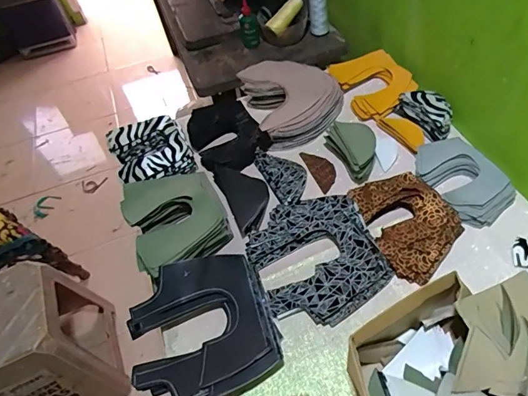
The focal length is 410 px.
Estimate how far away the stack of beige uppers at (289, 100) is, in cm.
83.0
